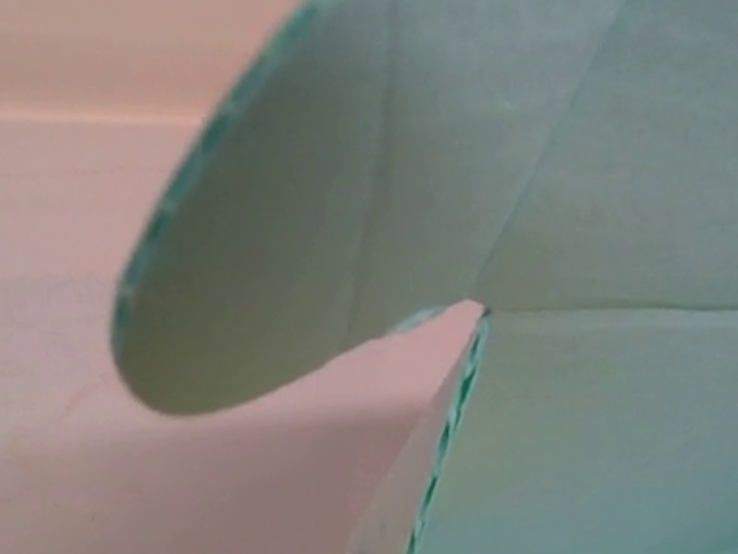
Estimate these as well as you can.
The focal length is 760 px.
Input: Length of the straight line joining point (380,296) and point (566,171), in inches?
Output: About 0.8 inches
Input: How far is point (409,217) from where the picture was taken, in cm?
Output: About 6.5 centimeters
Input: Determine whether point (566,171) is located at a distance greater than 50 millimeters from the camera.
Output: Yes
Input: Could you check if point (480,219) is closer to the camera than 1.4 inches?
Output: No
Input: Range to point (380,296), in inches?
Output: About 2.7 inches
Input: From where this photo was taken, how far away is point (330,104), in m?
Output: About 0.055 meters
